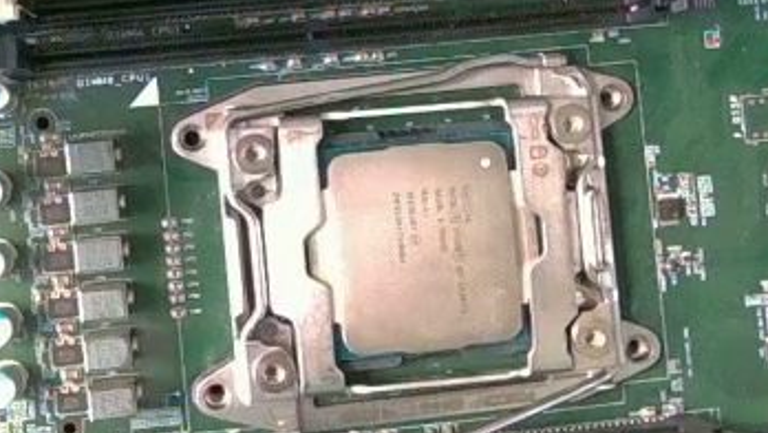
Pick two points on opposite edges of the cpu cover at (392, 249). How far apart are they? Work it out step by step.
Actual size ~ 8.3 cm
Edges: (225, 266), (610, 227)
Size in pixels = sqrt((610 - 225)**2 + (266 - 227)**2) = 387 px
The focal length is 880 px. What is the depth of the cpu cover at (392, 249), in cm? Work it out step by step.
Depth = focal length * actual size / size in pixels = 880 * 8.3 / 387 = 18.9 cm
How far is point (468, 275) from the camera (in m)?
0.184
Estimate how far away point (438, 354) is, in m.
0.189
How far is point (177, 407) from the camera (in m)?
0.189
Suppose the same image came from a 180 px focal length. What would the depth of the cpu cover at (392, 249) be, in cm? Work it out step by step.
Depth = focal length * actual size / size in pixels = 180 * 8.3 / 387 = 3.9 cm
